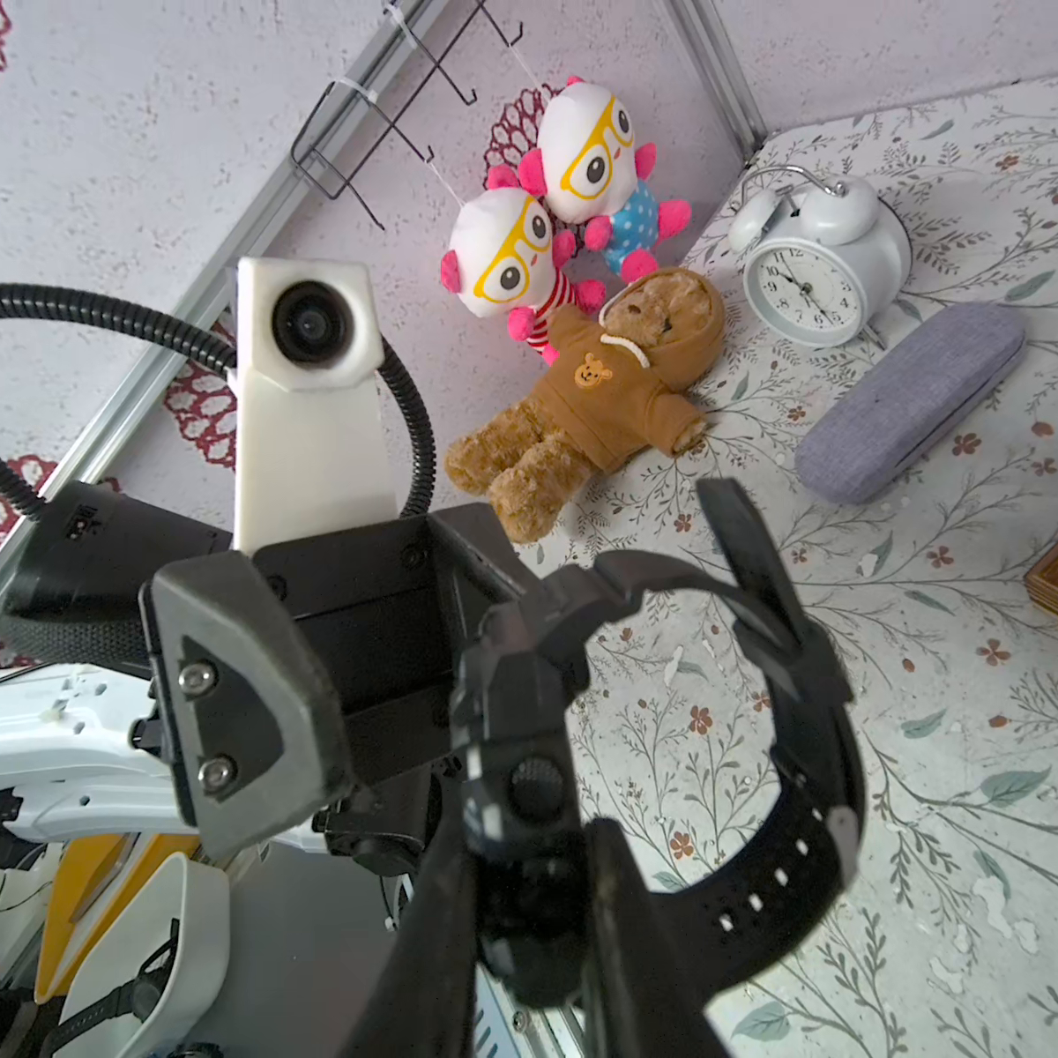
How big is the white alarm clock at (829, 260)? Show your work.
Physical size ≈ 13.0 cm
Edges: (729, 241), (907, 276)
Size in pixels = sqrt((907 - 729)^2 + (276 - 241)^2) = 181 px
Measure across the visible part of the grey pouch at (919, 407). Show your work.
Physical size ≈ 6.4 cm
Edges: (876, 364), (946, 435)
Size in pixels = sqrt((946 - 876)^2 + (435 - 364)^2) = 100 px
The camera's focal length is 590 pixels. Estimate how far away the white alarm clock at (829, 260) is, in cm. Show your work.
Distance = focal length * physical size / size in pixels = 590 * 13.0 / 181 = 42.4 cm
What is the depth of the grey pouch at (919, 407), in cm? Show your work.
Distance = focal length * physical size / size in pixels = 590 * 6.4 / 100 = 37.8 cm
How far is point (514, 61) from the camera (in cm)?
60.8
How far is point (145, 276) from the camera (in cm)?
52.9
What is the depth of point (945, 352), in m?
0.391
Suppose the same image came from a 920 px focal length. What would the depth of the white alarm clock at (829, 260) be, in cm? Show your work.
Distance = focal length * physical size / size in pixels = 920 * 13.0 / 181 = 66.1 cm
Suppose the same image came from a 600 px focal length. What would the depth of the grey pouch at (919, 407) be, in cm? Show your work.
Distance = focal length * physical size / size in pixels = 600 * 6.4 / 100 = 38.4 cm
